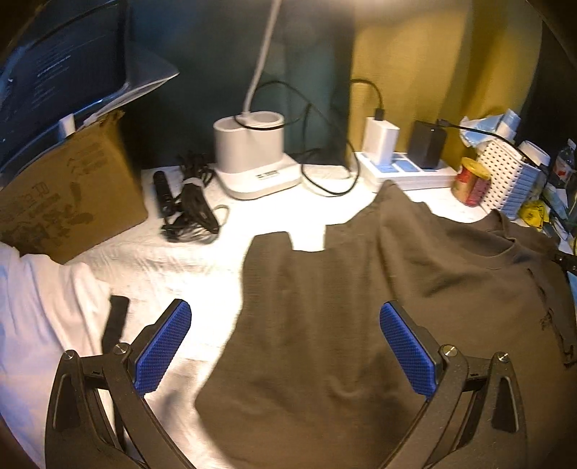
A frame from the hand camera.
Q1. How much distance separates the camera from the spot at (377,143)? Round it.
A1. 25 cm.

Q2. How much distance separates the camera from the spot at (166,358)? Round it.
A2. 7 cm.

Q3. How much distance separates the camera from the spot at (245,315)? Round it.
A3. 14 cm.

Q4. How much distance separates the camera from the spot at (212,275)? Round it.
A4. 17 cm.

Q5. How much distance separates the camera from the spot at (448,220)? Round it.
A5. 21 cm.

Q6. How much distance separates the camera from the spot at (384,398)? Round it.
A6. 10 cm.

